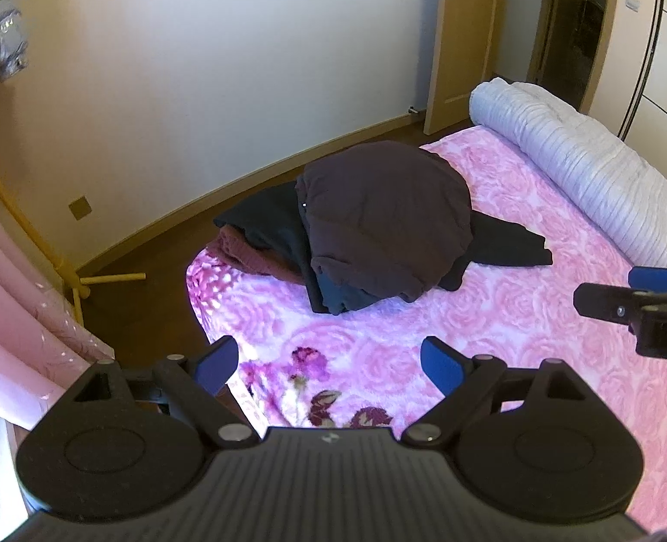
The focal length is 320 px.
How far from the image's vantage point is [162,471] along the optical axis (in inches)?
1.83

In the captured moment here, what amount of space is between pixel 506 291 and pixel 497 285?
17mm

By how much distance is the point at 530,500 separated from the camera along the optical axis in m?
0.038

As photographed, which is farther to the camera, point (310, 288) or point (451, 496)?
point (310, 288)

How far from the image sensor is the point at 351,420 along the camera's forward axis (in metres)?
0.368

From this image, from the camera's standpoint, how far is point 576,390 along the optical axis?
71 millimetres

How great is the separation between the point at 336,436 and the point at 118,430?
50mm

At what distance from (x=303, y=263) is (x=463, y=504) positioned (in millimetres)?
423

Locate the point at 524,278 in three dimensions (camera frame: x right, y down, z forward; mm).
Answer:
(332, 13, 488)

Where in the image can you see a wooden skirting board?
[250, 177]

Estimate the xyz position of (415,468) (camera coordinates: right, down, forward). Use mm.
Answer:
(16, 38, 52)

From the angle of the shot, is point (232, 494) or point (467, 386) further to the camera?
point (467, 386)

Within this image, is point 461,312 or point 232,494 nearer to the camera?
point 232,494

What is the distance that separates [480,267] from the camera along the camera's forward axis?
50.1cm

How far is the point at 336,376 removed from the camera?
0.401 m

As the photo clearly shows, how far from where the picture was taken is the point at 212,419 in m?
0.067

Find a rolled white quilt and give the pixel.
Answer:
(586, 168)

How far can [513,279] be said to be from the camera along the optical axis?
0.488 m

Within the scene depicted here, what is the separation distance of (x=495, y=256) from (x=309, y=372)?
361mm
